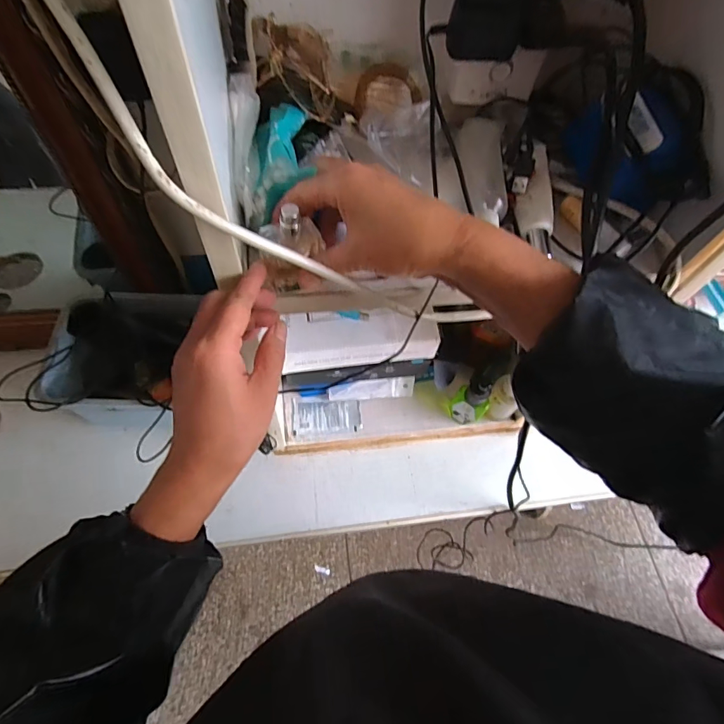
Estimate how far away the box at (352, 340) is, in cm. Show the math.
Edges: (286, 344), (439, 336)
True size ≈ 19.4 cm
Apparent size = √((439 - 286)² + (344 - 336)²) = 153 px
Focal length ≈ 440 px
Distance = focal length · true size / apparent size = 440 · 19.4 / 153 = 55.8 cm
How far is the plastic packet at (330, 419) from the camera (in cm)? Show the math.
Edges: (290, 419), (361, 419)
True size ≈ 10.6 cm
Apparent size = 361 - 290 = 71 px
Distance = focal length · true size / apparent size = 440 · 10.6 / 71 = 65.7 cm
